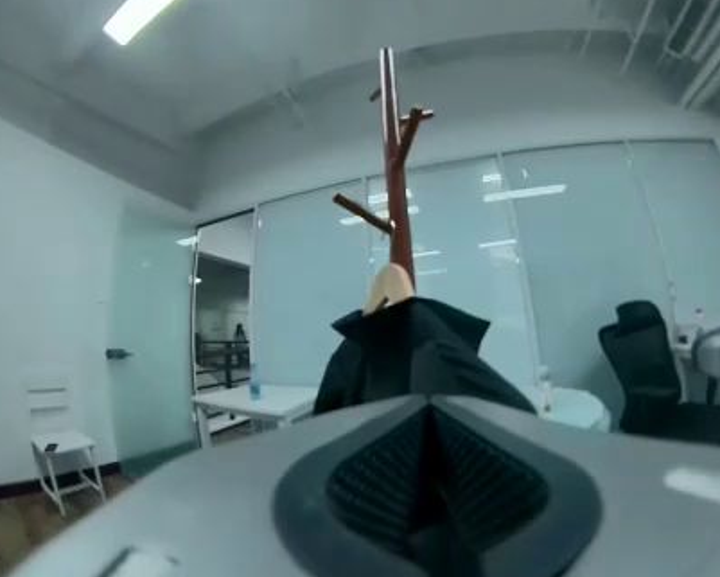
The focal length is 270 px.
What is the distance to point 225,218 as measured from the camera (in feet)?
8.941

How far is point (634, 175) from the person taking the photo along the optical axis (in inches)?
49.67

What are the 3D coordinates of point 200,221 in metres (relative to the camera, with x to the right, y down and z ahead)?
(-1.773, -0.693, 2.840)

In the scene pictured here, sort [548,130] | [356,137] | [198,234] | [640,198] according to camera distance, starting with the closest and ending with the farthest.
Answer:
[640,198] → [548,130] → [356,137] → [198,234]

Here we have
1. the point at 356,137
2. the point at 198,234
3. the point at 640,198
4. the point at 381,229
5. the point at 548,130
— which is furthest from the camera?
the point at 198,234

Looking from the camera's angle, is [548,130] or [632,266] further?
[548,130]

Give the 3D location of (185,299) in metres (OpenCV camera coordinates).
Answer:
(-1.823, 0.128, 2.724)

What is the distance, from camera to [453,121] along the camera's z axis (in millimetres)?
1889

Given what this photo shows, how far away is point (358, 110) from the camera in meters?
2.213

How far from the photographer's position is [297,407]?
1.622 meters

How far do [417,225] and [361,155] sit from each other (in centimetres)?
79.4

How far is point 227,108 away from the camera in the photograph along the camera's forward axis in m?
2.411

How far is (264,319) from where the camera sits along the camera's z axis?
235.5cm

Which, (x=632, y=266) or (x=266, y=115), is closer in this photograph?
(x=632, y=266)

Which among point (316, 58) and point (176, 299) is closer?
point (316, 58)

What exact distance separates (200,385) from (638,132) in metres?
4.861

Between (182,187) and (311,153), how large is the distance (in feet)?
5.102

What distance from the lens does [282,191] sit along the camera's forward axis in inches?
94.88

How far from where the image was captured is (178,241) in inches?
105.69

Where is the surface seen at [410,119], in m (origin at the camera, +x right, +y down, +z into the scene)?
(0.064, -0.245, 0.346)

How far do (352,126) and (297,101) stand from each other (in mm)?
796

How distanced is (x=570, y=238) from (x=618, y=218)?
0.422 metres

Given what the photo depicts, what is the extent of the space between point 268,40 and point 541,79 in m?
2.301
